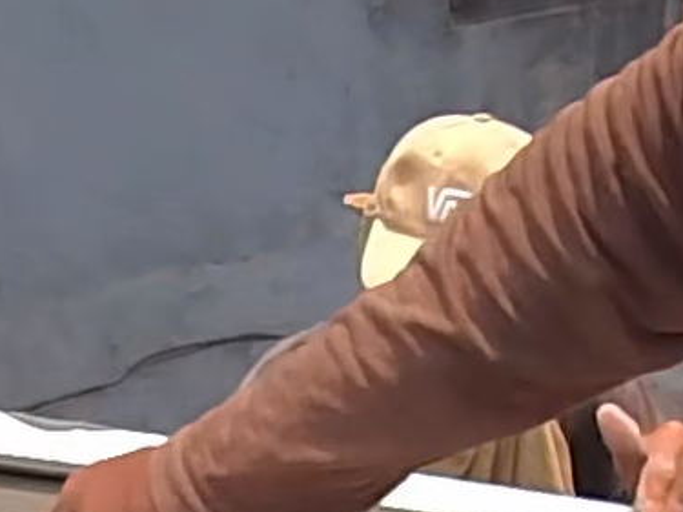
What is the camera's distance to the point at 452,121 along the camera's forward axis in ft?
3.42

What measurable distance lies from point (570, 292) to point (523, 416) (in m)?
0.06

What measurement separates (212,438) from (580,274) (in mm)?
152

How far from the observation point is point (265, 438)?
1.382 feet

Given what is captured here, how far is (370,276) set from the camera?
1037 millimetres

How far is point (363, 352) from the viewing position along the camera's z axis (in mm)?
417

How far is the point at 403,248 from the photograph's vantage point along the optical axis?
1.02m

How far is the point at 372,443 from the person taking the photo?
0.42 m

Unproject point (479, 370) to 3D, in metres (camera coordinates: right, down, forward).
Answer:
(0.049, 0.041, 0.407)

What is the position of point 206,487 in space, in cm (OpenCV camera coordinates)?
(-5.1, 8.7, 42.4)

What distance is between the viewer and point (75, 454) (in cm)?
64.7

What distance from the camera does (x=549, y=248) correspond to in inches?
15.50

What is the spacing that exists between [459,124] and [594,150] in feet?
2.12

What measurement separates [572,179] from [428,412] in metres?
0.10

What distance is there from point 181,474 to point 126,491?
0.03 meters

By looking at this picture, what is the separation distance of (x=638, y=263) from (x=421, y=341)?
0.08 m

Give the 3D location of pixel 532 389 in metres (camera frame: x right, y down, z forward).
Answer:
(0.069, 0.048, 0.414)

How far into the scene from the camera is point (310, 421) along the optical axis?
417 millimetres
